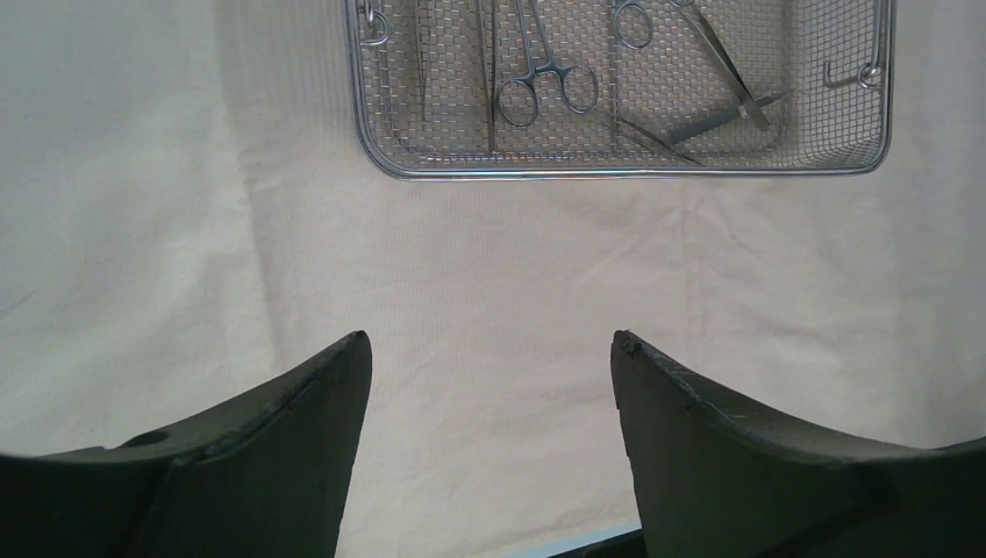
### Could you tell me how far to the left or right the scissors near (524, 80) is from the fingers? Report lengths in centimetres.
2.1cm right

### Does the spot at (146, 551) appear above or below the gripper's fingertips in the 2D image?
below

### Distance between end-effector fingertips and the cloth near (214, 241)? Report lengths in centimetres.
20.3cm

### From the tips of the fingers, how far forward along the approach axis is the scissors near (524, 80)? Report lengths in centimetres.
22.1cm

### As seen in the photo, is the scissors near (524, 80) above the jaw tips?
yes

